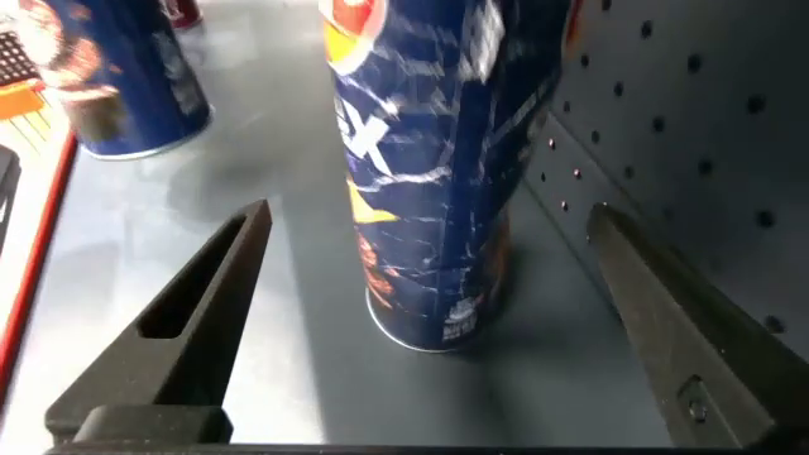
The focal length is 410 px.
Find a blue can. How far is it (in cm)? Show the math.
Pixel: (103, 48)
Opposite edges: (55, 92), (173, 36)
Apparent span = sqrt((173 - 55)^2 + (92 - 36)^2) = 131 px
Actual span: about 6.4 cm
Depth = focal length * actual span / apparent span = 410 * 6.4 / 131 = 20.0 cm
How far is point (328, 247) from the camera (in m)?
0.25
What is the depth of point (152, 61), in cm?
21.6
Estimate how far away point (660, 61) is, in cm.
14.9
